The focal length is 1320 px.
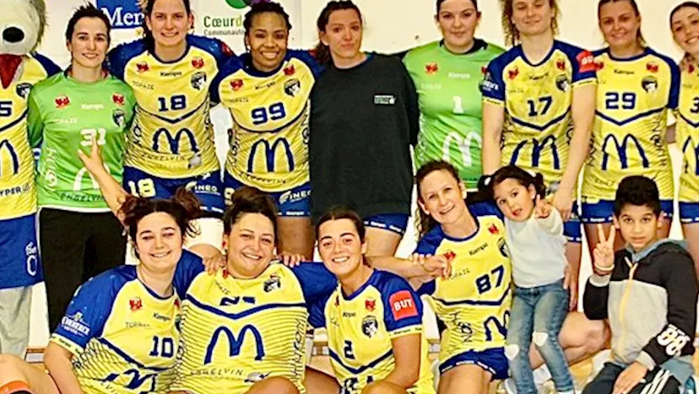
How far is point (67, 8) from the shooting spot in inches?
279

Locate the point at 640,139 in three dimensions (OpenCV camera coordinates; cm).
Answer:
(121, -24, 547)

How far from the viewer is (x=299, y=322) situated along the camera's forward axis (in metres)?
4.45

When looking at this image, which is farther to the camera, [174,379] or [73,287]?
[73,287]

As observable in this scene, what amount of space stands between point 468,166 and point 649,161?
75 cm

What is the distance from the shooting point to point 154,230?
4276 millimetres

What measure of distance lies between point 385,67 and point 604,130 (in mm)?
953

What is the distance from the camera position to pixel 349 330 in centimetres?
449

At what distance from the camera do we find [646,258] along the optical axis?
4.84m

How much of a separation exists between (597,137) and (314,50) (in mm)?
1248

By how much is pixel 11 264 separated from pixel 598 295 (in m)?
2.41

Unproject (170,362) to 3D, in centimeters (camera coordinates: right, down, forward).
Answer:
(-59, 55, 436)

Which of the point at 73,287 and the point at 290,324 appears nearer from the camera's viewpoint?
the point at 290,324

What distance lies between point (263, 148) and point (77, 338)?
1.56 m

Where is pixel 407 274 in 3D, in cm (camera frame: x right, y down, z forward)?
(21, 29, 488)

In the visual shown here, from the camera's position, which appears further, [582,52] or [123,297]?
[582,52]

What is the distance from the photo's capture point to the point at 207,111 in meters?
5.60

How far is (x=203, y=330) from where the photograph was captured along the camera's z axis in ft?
14.3

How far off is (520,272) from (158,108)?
5.45 feet

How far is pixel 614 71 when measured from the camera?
18.0ft

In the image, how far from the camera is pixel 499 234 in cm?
503
